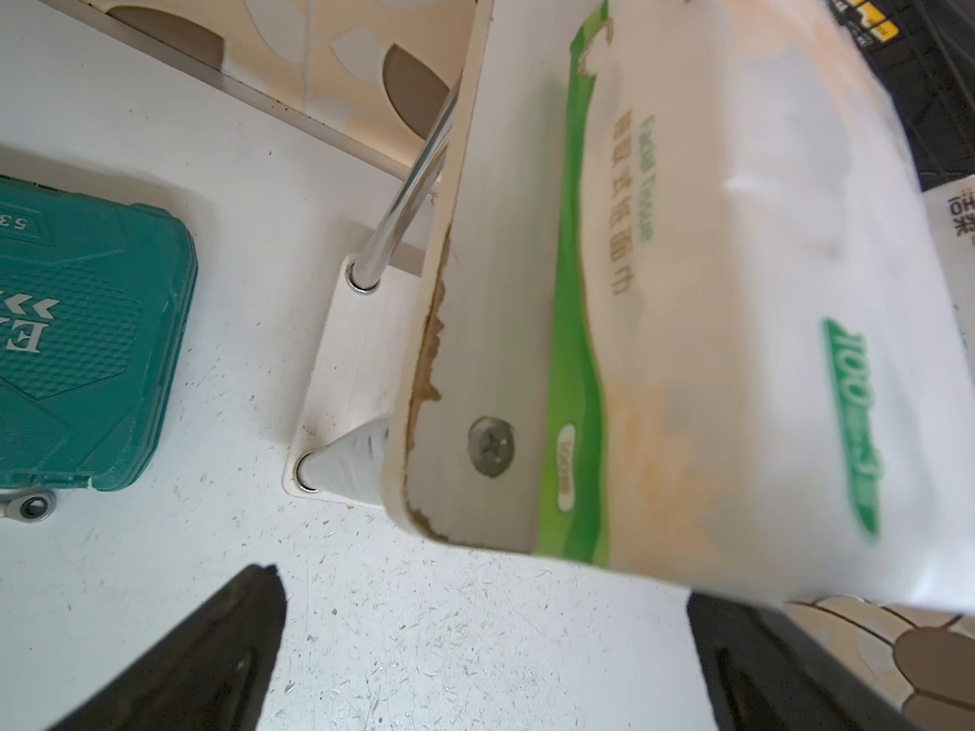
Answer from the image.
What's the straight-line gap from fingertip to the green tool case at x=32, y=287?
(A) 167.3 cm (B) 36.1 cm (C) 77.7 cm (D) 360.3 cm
B
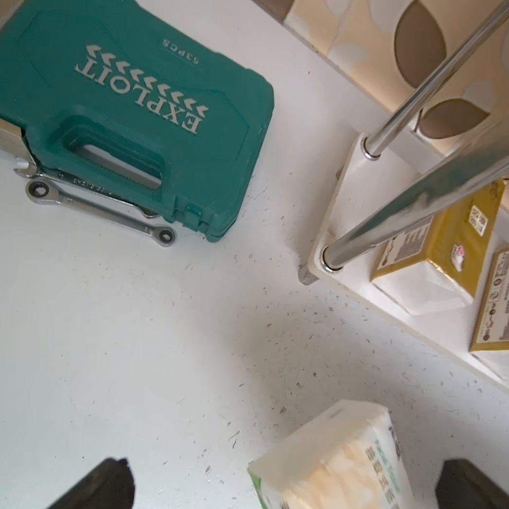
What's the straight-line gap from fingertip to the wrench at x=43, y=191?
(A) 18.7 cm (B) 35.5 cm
B
